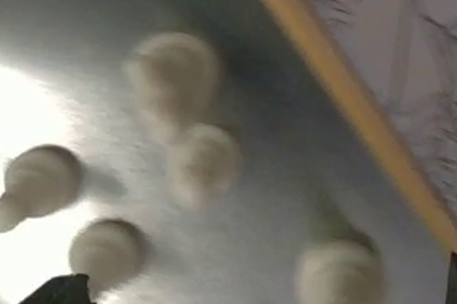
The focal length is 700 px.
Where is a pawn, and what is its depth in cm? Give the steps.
Location: (42, 178)
Edge pixels: (19, 156), (44, 215)
Size in pixels = sqrt((44 - 19)**2 + (215 - 156)**2) = 64 px
Actual size ~ 1.4 cm
Distance from the camera = focal length * actual size / size in pixels = 700 * 1.4 / 64 = 15.3 cm
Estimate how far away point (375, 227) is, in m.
0.157
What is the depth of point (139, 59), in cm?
14.8
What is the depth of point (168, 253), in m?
0.159
